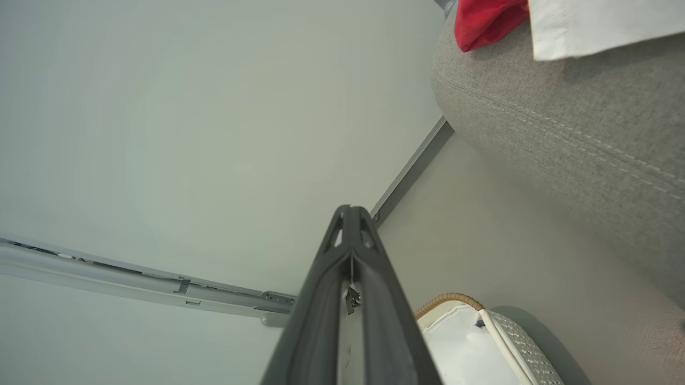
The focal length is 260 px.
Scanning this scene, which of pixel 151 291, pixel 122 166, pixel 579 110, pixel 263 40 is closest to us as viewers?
pixel 579 110

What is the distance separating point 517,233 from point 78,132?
892 mm

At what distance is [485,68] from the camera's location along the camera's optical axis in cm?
23.5

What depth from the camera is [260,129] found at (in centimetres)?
59.5

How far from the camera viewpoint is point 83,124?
0.51 meters

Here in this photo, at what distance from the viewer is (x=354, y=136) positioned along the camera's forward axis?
0.65 meters

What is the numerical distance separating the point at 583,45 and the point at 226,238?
2.590ft

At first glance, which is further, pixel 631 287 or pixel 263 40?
pixel 263 40

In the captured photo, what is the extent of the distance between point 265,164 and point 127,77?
314mm

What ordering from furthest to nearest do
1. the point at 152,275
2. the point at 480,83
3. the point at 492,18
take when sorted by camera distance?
the point at 152,275, the point at 480,83, the point at 492,18

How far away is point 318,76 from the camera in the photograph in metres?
0.56

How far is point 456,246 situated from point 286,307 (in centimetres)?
61.8

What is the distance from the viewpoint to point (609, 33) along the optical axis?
12.6cm

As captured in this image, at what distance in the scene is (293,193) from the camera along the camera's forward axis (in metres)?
0.70

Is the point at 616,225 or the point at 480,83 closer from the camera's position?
the point at 616,225

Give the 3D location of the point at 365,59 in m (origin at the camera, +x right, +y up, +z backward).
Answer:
(0.050, 0.285, -0.557)

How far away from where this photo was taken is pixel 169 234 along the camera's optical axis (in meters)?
0.69

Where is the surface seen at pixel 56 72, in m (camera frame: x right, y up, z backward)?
(-0.531, 0.222, -0.451)

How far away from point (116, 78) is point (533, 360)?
80.5 centimetres

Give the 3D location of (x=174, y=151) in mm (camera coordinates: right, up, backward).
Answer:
(-379, 91, -583)

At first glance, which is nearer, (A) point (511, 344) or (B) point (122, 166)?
(A) point (511, 344)

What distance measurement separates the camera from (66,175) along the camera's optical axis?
0.55m

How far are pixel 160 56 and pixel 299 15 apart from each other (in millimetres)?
276
